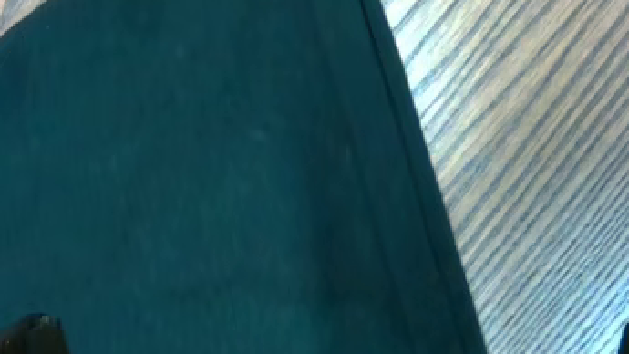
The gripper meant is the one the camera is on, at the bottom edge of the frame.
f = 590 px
Operator: How far apart sideways are the gripper tips and the dark fabric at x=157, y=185, and in what direction, in centimeters?
Robot: 7.0 centimetres left or so.
Operator: If the hand keeps moving straight where it points, how far until the fingertips are level with the dark fabric, in centimeters?
Robot: 12.1 centimetres.
